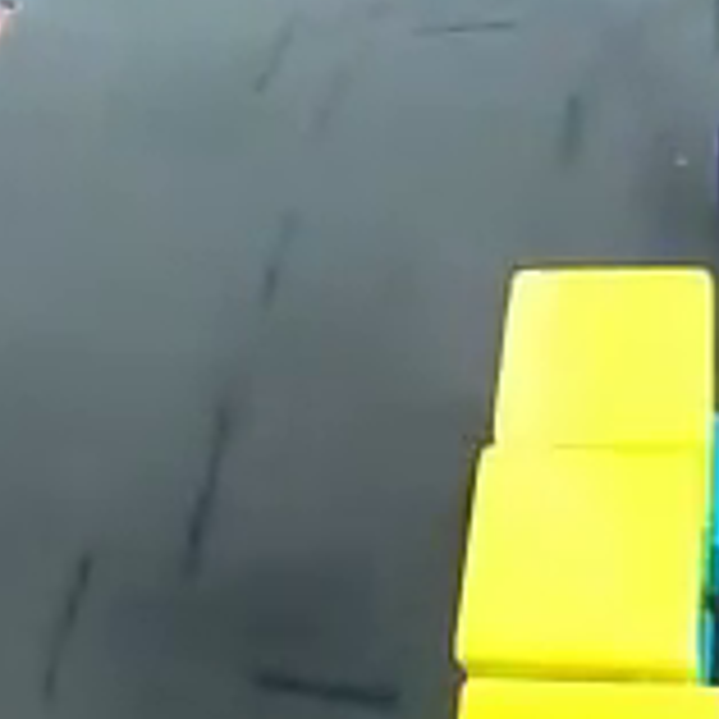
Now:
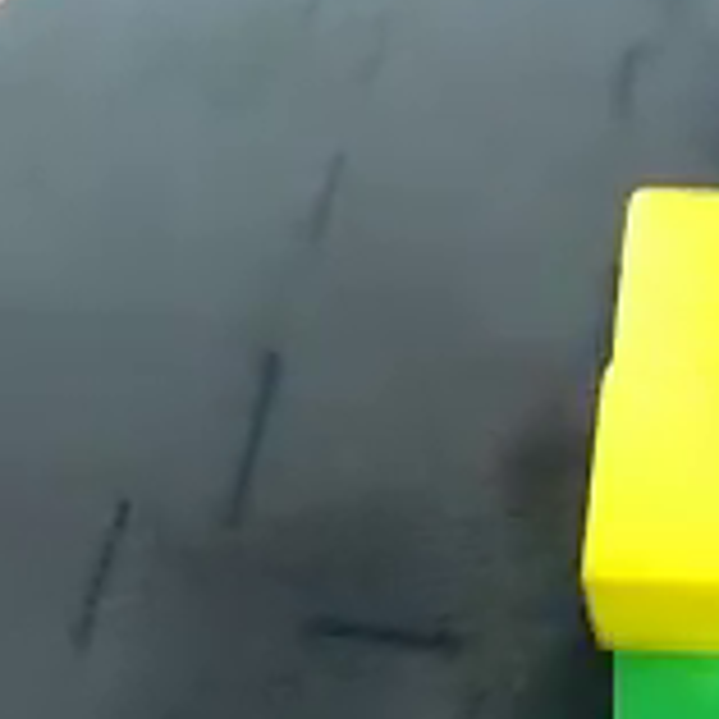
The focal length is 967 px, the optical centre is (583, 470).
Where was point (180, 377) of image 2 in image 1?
[139, 438]
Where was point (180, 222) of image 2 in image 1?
[141, 283]
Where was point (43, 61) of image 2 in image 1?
[16, 120]
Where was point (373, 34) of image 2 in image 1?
[326, 90]
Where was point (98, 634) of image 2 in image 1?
[63, 685]
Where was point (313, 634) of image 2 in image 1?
[260, 687]
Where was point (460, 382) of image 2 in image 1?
[400, 440]
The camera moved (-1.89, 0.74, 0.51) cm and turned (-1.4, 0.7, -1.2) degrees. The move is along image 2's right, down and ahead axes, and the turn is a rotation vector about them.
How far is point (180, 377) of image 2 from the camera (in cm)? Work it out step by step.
Match in image 1: (139, 438)
Lens distortion: too large to triangulate
Depth ≈ 24.3 cm
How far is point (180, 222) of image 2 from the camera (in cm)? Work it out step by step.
Match in image 1: (141, 283)
Lens distortion: too large to triangulate
Depth ≈ 26.9 cm
